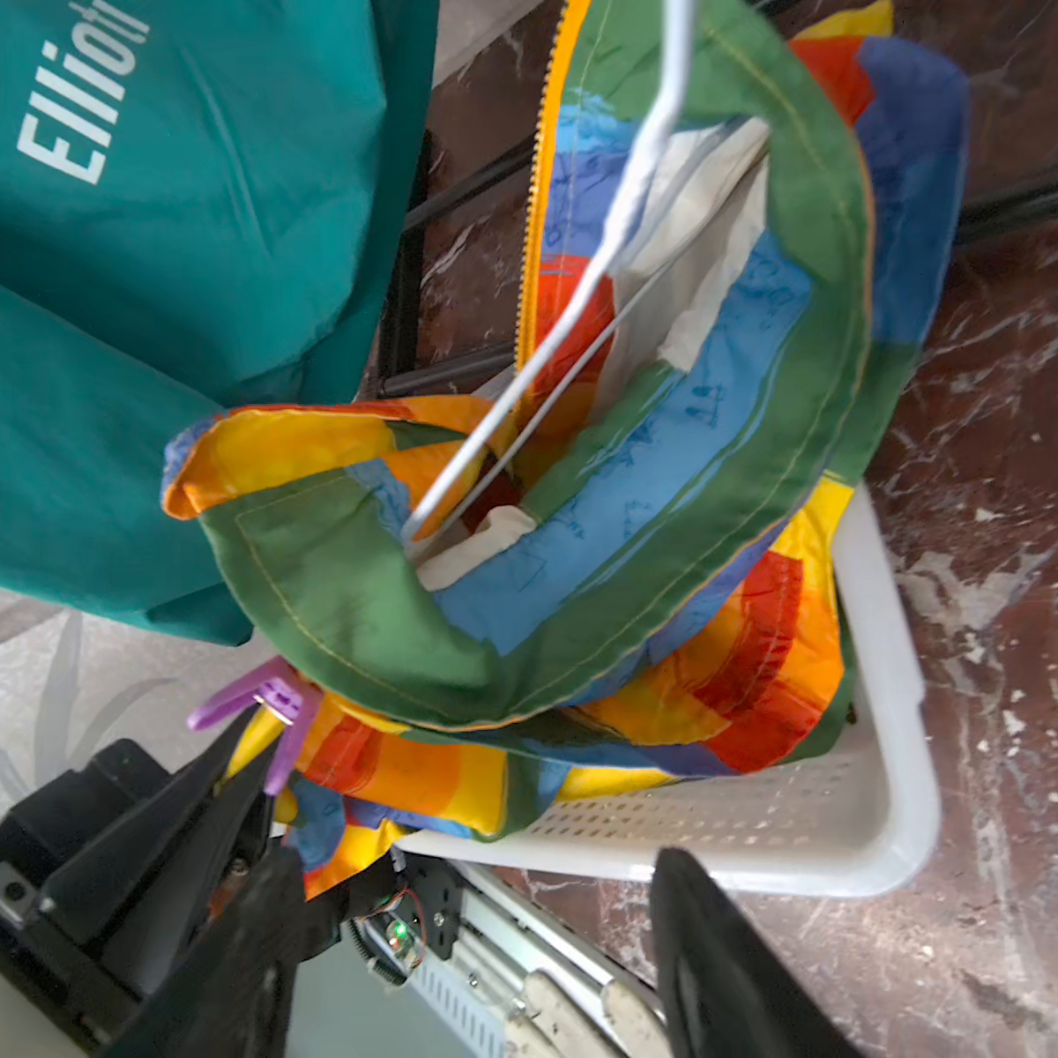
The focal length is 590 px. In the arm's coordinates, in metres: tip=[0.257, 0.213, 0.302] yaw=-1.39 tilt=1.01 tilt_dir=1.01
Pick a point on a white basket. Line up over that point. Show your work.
White basket: at (829, 824)
Spot straight below the gripper: (942, 708)
Offset right in the picture ≈ -0.023 m
Offset up in the picture ≈ -0.039 m
Picture right, in the arm's axes = (cos(yaw), sin(yaw)) = (cos(-1.39), sin(-1.39)) = (0.180, -0.984)
Picture up, in the arm's axes = (-sin(yaw), cos(yaw)) = (0.984, 0.180)
Move = offset right × picture right + offset up × picture up = -0.023 × (0.180, -0.984) + (-0.039) × (0.984, 0.180) = (-0.043, 0.016) m
Goal = tip + move = (0.257, 0.213) + (-0.043, 0.016) = (0.214, 0.229) m
Distance to move = √((-0.043)² + 0.016²) = 0.046 m
Already lined up (within 0.02 m)? 0.046 ≥ 0.02, so no
